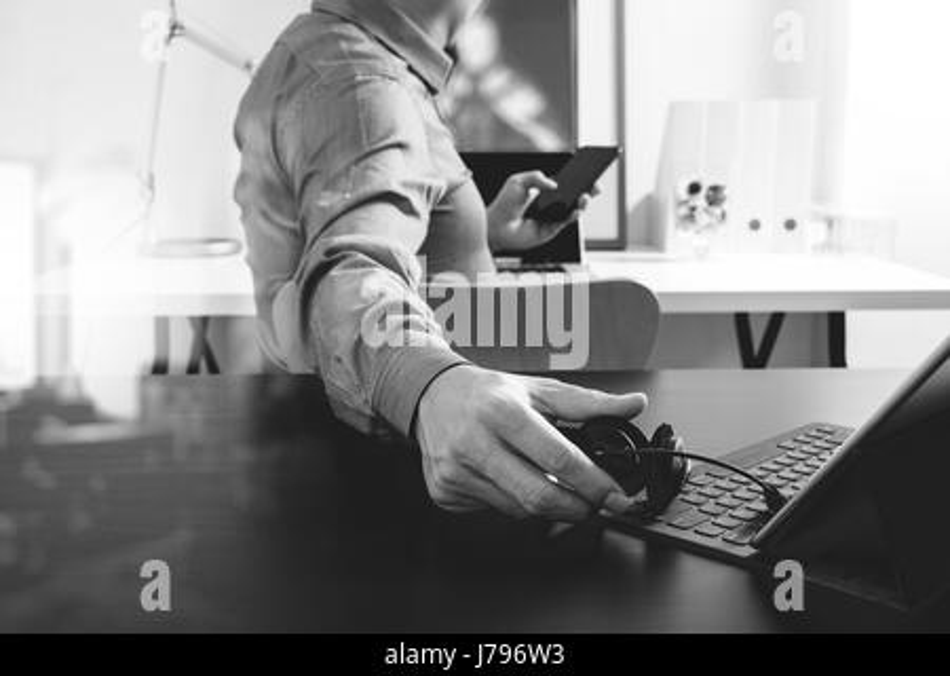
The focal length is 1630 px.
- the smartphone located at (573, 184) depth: 92.5 inches
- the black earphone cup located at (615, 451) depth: 42.8 inches
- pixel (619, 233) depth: 122.2 inches
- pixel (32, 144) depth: 119.3 inches
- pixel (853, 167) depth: 123.5 inches
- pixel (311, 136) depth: 59.8 inches
